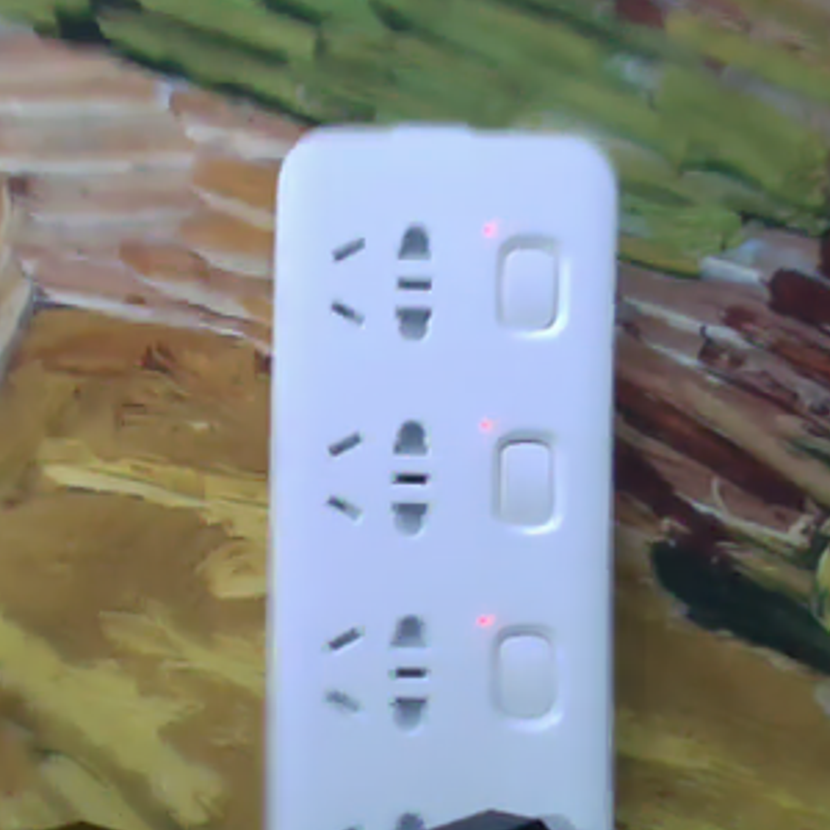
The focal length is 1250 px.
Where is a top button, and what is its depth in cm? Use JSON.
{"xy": [529, 261], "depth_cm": 27.0}
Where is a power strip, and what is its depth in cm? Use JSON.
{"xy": [444, 219], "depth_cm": 27.0}
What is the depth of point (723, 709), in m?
0.30
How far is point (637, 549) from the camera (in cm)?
29.7
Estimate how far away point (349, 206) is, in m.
0.27
